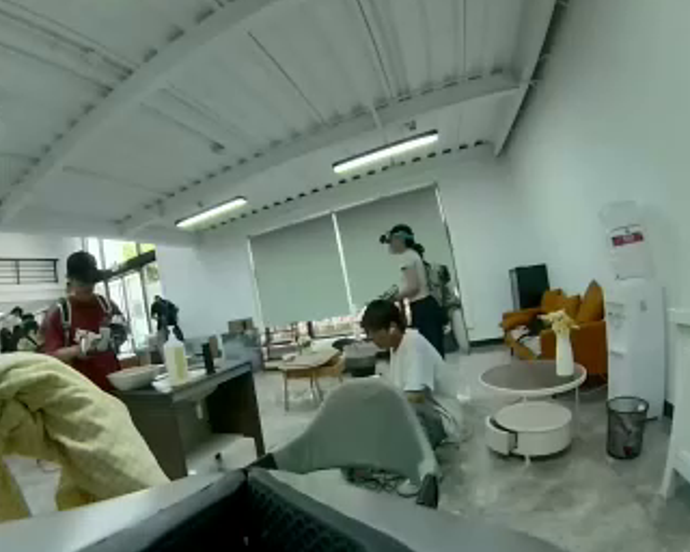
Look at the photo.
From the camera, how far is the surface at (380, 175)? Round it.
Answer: approximately 498 centimetres
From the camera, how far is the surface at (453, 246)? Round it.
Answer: approximately 480 centimetres
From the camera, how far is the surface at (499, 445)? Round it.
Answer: approximately 164 centimetres
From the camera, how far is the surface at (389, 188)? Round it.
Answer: approximately 496 centimetres
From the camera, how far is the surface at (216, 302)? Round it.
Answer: approximately 518 centimetres
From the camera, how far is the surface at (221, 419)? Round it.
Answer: approximately 200 centimetres
